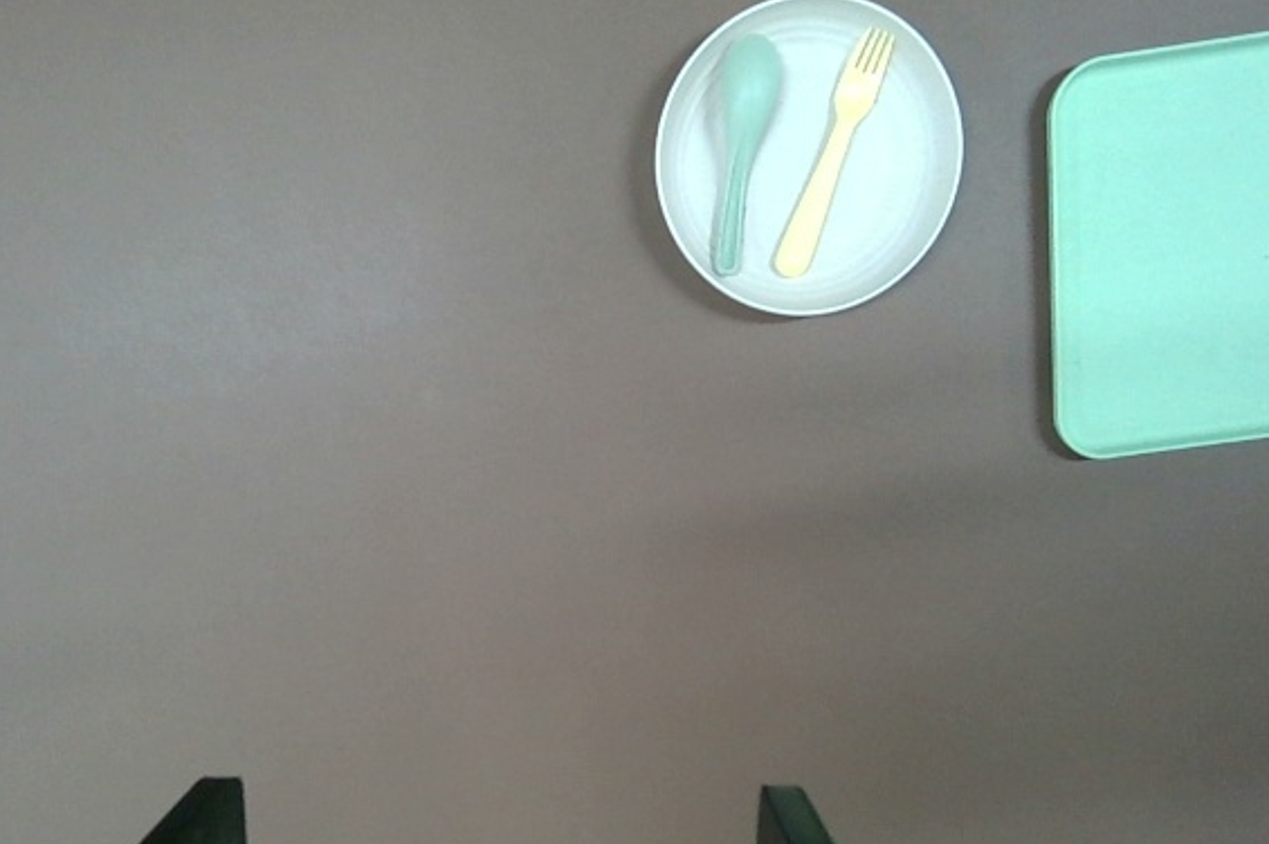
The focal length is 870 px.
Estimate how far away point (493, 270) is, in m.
0.598
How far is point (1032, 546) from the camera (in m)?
0.631
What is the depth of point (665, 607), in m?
0.642
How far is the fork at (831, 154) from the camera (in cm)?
55.0
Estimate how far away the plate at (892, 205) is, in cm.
57.7
